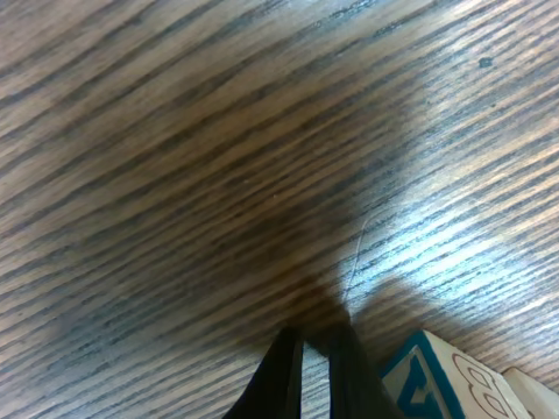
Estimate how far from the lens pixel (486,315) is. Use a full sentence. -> From the lens, pixel (486,315) is about 9.3 cm away.
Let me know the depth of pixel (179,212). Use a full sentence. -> The estimated depth of pixel (179,212) from the camera is 8.4 cm.
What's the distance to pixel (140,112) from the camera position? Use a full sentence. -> The depth at pixel (140,112) is 7.7 cm.
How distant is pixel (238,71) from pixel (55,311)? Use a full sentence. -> The distance from pixel (55,311) to pixel (238,71) is 7.1 cm.
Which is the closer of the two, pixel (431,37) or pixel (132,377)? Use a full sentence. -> In the depth comparison of pixel (431,37) and pixel (132,377), the closer one is pixel (431,37).
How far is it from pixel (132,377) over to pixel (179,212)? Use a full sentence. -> Measured in 3D, the distance from pixel (132,377) to pixel (179,212) is 4.9 cm.
